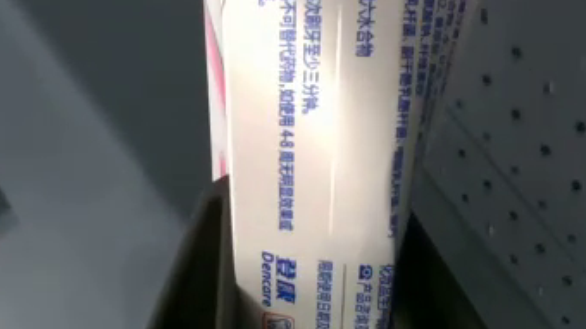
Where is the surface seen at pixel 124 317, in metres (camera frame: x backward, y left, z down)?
(-0.294, 0.091, 0.083)

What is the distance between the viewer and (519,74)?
304 millimetres

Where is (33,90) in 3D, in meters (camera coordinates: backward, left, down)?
(-0.329, 0.155, -0.044)

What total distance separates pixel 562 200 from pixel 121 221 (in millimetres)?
250

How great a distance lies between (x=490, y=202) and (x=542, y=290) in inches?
2.75

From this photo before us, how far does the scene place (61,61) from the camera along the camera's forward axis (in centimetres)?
34.3

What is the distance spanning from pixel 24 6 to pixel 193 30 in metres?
0.107

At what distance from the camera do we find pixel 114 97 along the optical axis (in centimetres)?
34.4

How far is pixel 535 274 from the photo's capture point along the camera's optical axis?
0.367m

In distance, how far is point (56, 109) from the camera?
32.9 centimetres

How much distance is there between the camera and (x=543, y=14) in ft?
0.913

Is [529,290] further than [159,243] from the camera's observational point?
Yes

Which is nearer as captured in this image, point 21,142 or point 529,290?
point 21,142

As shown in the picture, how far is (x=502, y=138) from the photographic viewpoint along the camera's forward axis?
333 millimetres

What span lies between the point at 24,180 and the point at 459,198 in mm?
270

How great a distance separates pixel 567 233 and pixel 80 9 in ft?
1.076

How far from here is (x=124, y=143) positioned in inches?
13.14

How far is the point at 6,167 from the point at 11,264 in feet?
0.183

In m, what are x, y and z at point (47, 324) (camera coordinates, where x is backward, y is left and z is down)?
(-0.281, 0.129, 0.084)

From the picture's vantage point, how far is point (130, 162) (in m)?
0.330

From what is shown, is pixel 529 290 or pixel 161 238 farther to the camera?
pixel 529 290
